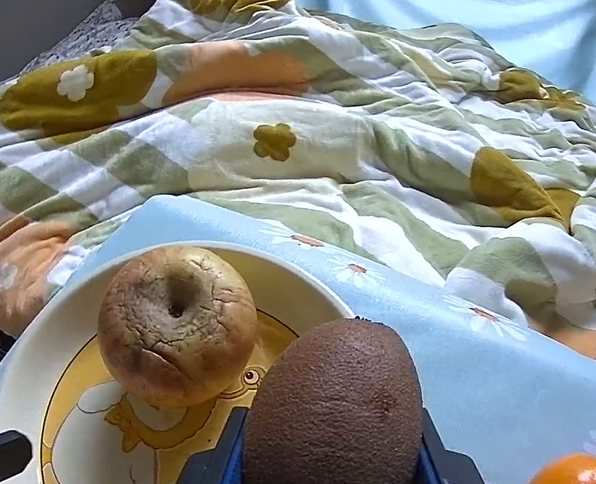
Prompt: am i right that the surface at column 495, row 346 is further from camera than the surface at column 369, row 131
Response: no

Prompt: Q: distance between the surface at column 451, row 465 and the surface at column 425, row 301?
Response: 15.9 centimetres

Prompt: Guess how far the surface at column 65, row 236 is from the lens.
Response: 56.8 centimetres

